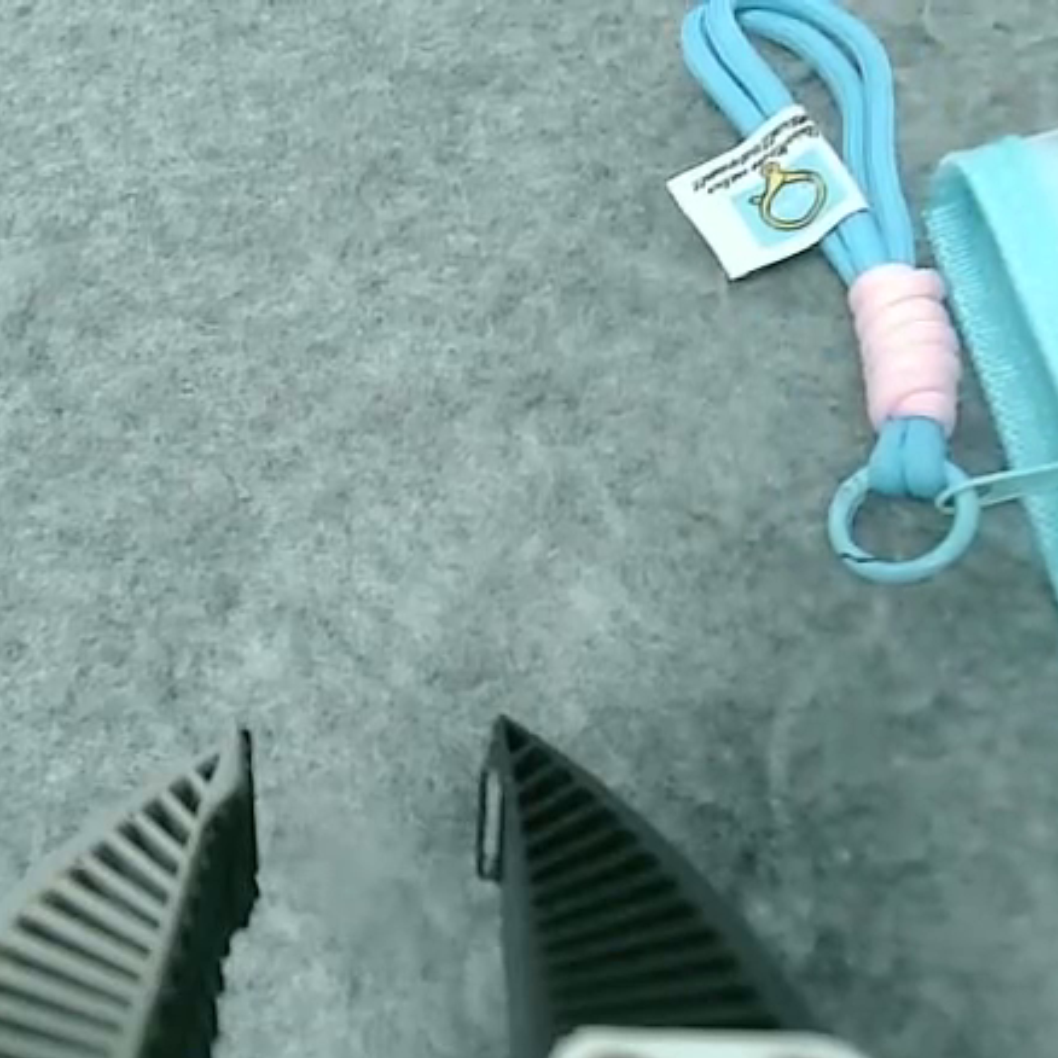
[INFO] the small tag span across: 3.0 cm.
